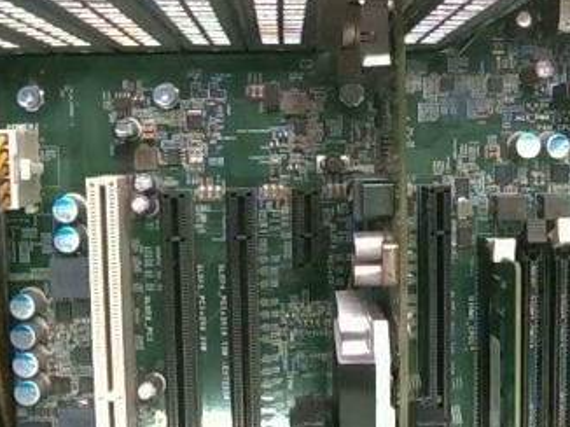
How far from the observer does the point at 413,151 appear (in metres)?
0.221

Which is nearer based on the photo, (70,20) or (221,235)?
(70,20)

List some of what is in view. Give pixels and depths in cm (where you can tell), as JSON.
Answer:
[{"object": "gpu", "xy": [368, 343]}, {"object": "board", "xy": [210, 151], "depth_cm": 22.2}]

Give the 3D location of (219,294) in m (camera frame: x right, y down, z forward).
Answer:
(-0.021, 0.026, 0.225)

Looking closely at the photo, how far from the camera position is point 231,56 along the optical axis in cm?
21.9

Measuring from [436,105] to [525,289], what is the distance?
0.067m

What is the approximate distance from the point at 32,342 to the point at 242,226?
0.074 metres

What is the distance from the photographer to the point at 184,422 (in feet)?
0.746

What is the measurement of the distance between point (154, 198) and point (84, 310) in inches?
1.70

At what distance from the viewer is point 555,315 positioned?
22.3cm

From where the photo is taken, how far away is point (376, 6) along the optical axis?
0.142m

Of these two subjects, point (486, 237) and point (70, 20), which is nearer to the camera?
point (70, 20)

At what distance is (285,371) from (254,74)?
97mm

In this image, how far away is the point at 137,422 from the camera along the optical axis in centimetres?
22.8

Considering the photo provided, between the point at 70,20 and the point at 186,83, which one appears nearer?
the point at 70,20

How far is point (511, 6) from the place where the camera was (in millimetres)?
154

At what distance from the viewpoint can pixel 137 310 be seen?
0.741ft

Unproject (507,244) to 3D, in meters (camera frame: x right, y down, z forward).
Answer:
(0.067, 0.009, 0.204)
